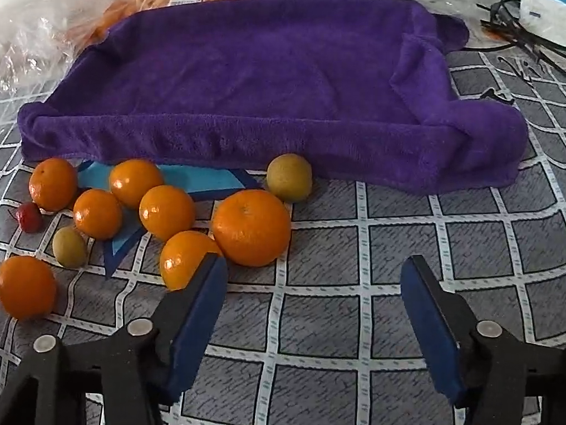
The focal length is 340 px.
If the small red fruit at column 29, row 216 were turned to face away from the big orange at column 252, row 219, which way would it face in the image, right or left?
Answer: Left
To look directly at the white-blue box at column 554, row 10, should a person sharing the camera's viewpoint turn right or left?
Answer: Right
